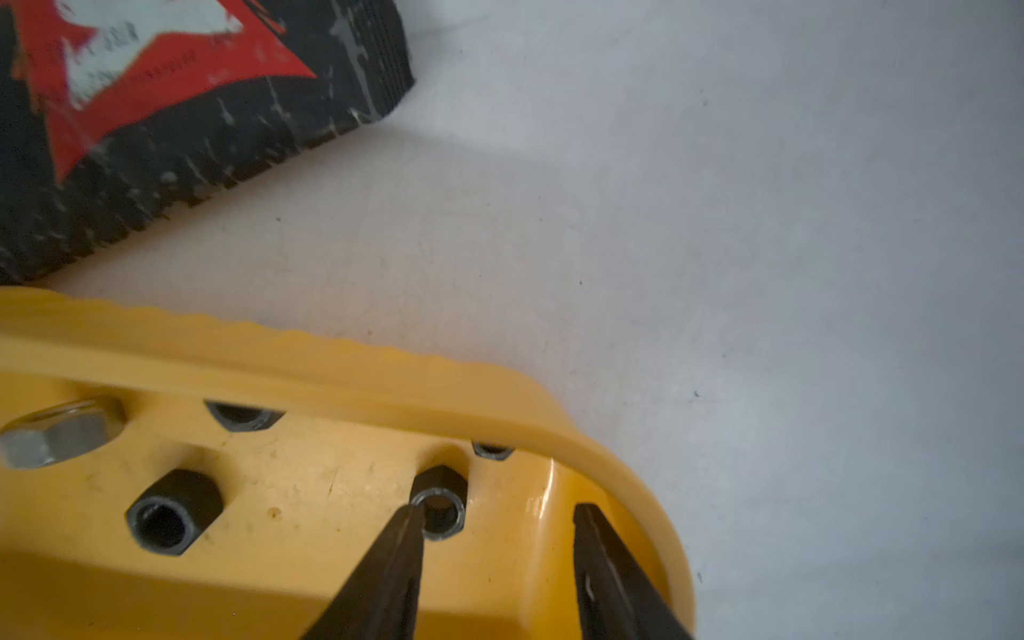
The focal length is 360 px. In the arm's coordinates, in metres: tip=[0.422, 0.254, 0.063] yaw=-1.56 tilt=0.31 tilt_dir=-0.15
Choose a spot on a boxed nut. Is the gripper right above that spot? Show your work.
Boxed nut: pixel (441, 508)
Spot straight below the gripper: (496, 454)
Offset right in the picture ≈ -0.020 m
Offset up in the picture ≈ -0.021 m
Picture right, in the arm's axes = (cos(yaw), sin(yaw)) = (cos(-1.56), sin(-1.56)) = (0.011, -1.000)
Picture up, in the arm's axes = (-sin(yaw), cos(yaw)) = (1.000, 0.011)
Move = offset right · picture right + offset up · picture up = -0.020 · (0.011, -1.000) + (-0.021) · (1.000, 0.011) = (-0.021, 0.020) m
Target = tip + move = (0.422, 0.254) + (-0.021, 0.020) = (0.401, 0.274) m
Length of the move = √((-0.021)² + 0.020²) = 0.029 m
Lined up (within 0.02 m)? 0.029 ≥ 0.02, so no
